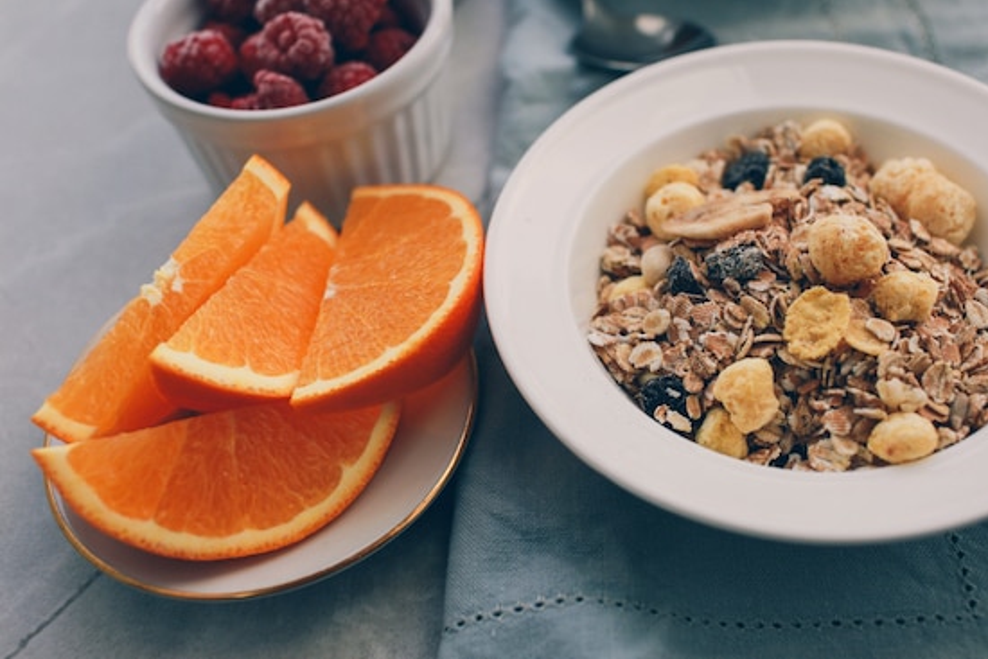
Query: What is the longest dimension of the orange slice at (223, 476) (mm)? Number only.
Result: 80
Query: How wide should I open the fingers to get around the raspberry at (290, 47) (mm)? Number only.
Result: 18
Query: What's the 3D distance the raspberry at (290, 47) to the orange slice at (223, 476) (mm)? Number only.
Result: 130
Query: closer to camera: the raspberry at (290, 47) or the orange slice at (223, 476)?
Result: orange slice
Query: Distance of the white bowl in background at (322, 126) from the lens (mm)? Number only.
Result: 411
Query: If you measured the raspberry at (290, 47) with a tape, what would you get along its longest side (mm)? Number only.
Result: 26
